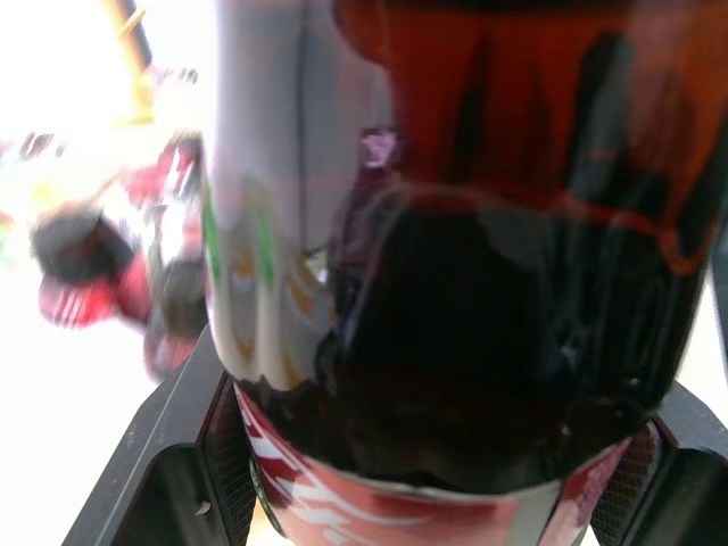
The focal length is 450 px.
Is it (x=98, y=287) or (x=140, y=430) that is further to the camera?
(x=98, y=287)

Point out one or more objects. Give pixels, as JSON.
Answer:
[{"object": "dark bottle", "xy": [478, 284]}]

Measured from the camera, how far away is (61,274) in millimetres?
205

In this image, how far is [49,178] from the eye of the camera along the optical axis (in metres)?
0.490

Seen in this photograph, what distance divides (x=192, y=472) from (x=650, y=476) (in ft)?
0.207

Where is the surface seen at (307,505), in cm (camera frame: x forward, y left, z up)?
(6.1, 0.7, -3.2)

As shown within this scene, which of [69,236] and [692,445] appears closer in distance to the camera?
[692,445]

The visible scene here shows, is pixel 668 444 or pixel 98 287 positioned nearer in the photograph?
pixel 668 444

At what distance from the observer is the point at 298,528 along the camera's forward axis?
66 millimetres

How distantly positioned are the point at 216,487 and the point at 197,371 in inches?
0.67

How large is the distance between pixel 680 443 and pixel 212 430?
0.205 feet

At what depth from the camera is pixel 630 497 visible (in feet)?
0.210

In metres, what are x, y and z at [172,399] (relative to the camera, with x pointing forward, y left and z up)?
(0.064, 0.027, -0.018)

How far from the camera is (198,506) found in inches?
2.45

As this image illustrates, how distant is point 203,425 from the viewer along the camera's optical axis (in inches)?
2.37

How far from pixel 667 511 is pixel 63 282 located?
23.5cm

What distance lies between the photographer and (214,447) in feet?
0.201

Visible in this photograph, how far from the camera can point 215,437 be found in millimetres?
61
